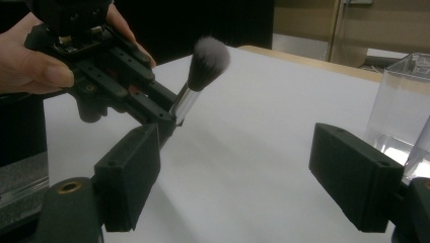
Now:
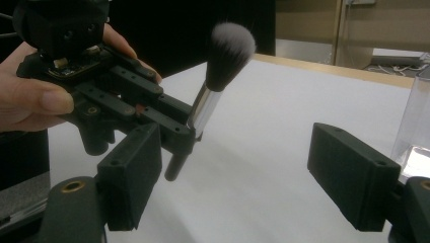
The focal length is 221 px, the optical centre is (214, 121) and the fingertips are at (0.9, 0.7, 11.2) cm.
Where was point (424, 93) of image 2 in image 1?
[392, 86]
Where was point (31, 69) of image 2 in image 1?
[38, 42]
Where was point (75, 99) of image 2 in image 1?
[75, 76]
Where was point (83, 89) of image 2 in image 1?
[83, 67]
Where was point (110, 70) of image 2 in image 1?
[109, 50]
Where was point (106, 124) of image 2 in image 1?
[101, 101]
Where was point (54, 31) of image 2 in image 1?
[62, 14]
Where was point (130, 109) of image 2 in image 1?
[123, 91]
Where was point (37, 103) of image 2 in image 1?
[41, 75]
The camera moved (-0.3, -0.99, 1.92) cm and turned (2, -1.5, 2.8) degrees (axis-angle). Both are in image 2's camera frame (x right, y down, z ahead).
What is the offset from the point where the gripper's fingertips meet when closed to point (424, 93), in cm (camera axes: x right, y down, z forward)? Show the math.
In image 1: (392, 86)
Lens distortion: small
Corrected for the turn = (392, 86) rotated by (-2, 1.5, -2.8) degrees = (399, 84)
Shift in x = 399 - 424 = -25 px
Pixels from centre = 399 - 214 = 185 px
Depth = (focal length · move right - pixels from centre · move ahead) / shift = (221 · (-0.3) - 185 · 1.92) / (-25) = (-66.3 - 355.2) / (-25) = -421.5 / (-25) = 16.9 cm
Right of the camera = (x - centre x) · depth / focal length = (424 - 214) · 16.9 / 221 = 16.1 cm
Down from the camera = (y - centre y) · depth / focal length = (93 - 121) · 16.9 / 221 = -2.1 cm
From the fingertips = (right, down, depth) - fingertips = (16.1, -2.1, 16.9) - (0.9, 0.7, 11.2) = (15.2, -2.8, 5.7) cm
Between the fingers? no
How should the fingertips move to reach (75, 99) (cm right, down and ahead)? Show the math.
In image 1: (75, 76)
Lens distortion: small
Corrected for the turn = (75, 76) rotated by (-2, 1.5, -2.8) degrees = (82, 91)
Shift in y = 91 - 99 = -8 px, too small to triangulate
Depth ≈ 14.5 cm
Right of the camera = (x - centre x) · depth / focal length = (75 - 214) · 14.5 / 221 = -9.1 cm
Down from the camera = (y - centre y) · depth / focal length = (99 - 121) · 14.5 / 221 = -1.4 cm
From the fingertips = (right, down, depth) - fingertips = (-9.1, -1.4, 14.5) - (0.9, 0.7, 11.2) = (-10.0, -2.1, 3.3) cm
Between the fingers? no
